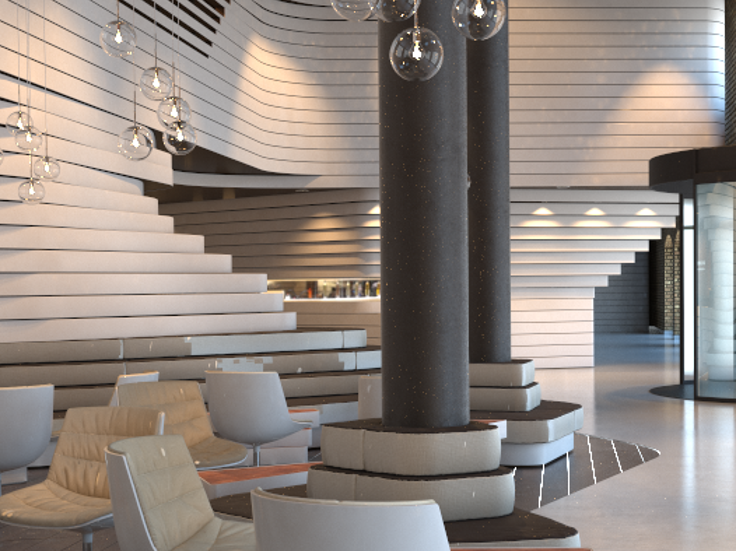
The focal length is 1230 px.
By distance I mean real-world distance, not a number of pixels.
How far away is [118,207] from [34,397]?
406cm

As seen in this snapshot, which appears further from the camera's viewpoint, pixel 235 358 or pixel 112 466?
pixel 235 358

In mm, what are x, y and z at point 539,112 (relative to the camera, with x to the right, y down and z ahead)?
(2424, -2300, 17608)

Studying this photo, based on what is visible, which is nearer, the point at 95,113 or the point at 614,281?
the point at 95,113

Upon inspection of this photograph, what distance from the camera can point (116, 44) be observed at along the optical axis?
5.69 meters

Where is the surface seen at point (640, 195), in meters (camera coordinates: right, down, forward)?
(4.09, -1.20, 18.68)

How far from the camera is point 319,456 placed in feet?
31.1

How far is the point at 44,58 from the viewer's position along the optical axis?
379 inches

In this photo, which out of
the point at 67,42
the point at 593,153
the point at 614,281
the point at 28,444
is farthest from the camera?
the point at 614,281

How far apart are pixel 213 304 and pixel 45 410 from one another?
151 inches

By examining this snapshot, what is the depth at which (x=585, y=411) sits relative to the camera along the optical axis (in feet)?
41.2

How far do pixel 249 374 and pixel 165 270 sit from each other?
2.98 meters

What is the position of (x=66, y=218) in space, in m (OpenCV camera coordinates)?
(-2.41, -0.45, 9.84)

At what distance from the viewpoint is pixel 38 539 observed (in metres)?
6.40

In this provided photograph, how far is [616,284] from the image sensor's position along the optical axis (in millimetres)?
34224

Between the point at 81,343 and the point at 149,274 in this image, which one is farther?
the point at 149,274

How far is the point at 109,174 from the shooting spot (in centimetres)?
1091

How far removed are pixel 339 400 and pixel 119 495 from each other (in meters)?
6.03

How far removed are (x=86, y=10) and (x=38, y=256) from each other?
91.3 inches

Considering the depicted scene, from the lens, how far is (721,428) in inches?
433

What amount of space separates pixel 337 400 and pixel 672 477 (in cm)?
296

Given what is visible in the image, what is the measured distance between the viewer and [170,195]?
1843cm

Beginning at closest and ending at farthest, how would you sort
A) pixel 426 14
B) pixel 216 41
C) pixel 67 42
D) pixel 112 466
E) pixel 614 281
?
pixel 112 466, pixel 426 14, pixel 67 42, pixel 216 41, pixel 614 281
